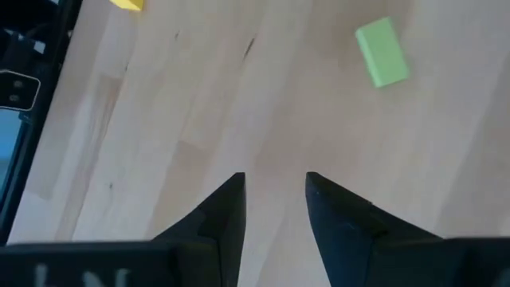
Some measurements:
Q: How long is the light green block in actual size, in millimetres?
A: 63 mm.
